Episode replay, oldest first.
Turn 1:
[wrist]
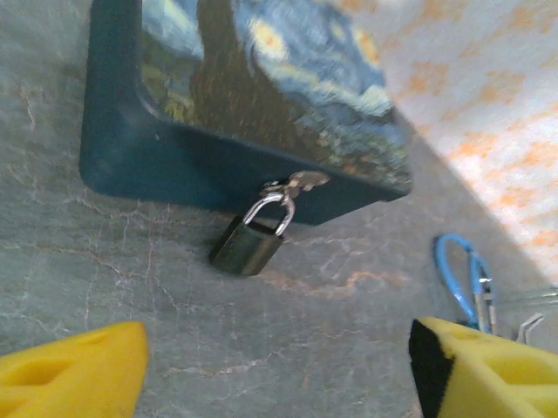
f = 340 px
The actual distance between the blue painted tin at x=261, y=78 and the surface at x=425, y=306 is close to 11.0 inches.
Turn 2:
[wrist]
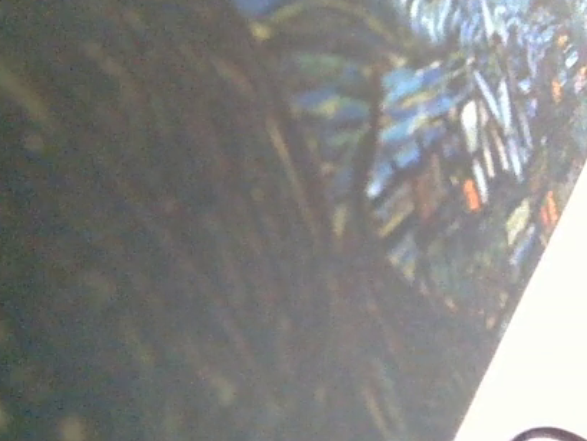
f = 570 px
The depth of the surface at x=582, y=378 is 28.3 inches.
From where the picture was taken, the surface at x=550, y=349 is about 29.1 inches away.
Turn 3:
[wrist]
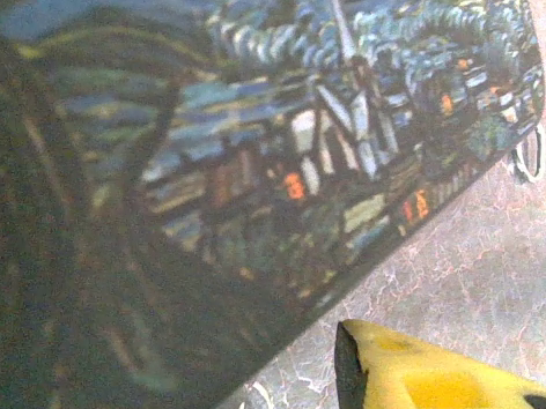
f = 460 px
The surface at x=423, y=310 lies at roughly 8.1 inches from the camera.
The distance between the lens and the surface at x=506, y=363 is 10.2 inches.
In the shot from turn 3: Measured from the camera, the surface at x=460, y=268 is 9.2 inches away.
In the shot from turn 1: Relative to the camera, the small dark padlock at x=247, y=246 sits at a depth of 7.0 inches.
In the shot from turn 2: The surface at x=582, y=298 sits 29.3 inches from the camera.
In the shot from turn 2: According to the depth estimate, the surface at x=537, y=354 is 29.2 inches from the camera.
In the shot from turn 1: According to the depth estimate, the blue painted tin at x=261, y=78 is 5.7 inches from the camera.
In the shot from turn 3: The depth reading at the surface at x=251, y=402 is 5.3 inches.
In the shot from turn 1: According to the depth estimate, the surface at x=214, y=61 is 5.1 inches from the camera.
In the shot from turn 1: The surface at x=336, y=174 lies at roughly 6.4 inches from the camera.
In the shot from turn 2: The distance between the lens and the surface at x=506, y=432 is 28.6 inches.
